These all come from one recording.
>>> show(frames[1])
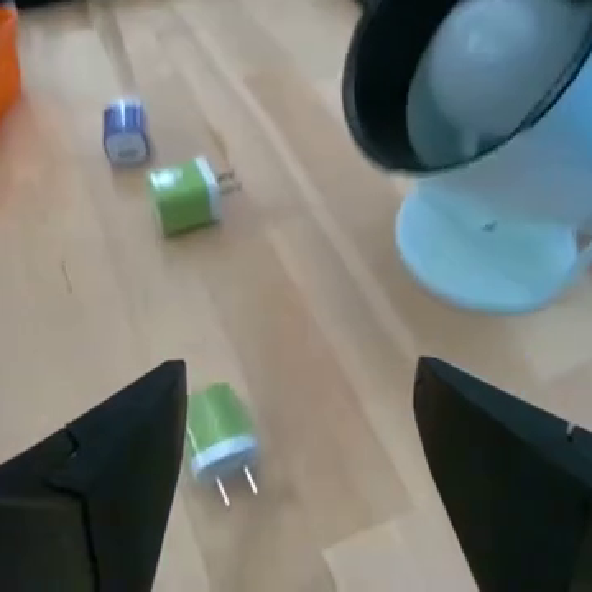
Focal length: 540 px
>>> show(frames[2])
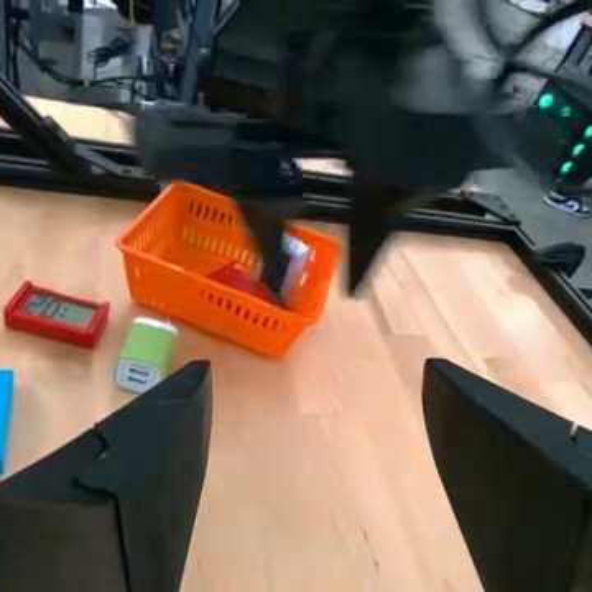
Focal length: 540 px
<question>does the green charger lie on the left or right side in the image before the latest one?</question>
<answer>left</answer>
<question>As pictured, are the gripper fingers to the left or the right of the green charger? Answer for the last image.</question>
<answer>right</answer>
